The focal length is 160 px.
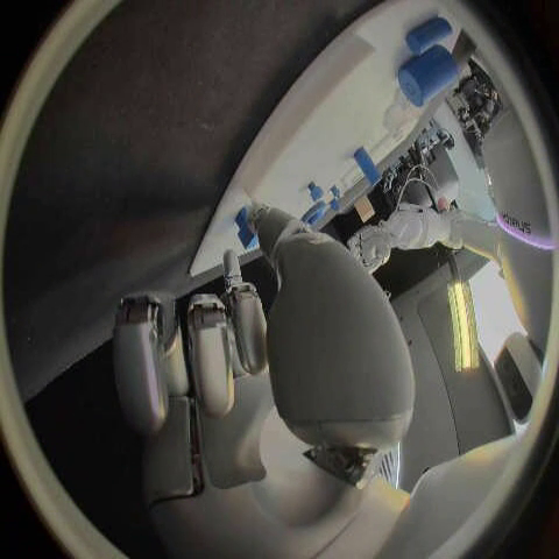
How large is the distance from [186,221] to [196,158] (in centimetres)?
4.7

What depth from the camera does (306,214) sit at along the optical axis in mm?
290

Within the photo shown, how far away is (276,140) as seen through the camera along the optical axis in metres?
0.079

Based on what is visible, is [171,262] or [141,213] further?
[171,262]

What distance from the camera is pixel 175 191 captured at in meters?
0.074

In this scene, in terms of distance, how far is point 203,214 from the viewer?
111 millimetres

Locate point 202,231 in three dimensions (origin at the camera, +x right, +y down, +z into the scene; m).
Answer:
(-0.065, -0.034, 0.127)

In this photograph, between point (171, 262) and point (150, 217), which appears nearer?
point (150, 217)

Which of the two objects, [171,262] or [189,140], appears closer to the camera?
[189,140]

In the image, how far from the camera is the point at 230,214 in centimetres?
12.9

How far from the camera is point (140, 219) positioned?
6.8 centimetres

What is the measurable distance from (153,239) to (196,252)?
0.193ft

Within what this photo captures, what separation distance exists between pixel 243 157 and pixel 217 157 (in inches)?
0.78

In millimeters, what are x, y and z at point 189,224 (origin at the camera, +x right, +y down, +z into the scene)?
(-67, -34, 107)

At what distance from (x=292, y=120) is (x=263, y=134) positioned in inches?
0.73

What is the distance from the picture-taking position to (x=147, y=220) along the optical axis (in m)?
0.073

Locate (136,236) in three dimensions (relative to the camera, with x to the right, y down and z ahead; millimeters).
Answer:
(-88, -22, 75)

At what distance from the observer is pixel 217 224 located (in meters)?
0.127

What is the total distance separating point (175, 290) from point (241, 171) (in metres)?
0.156

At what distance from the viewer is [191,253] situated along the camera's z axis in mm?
143

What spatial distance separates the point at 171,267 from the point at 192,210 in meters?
0.064
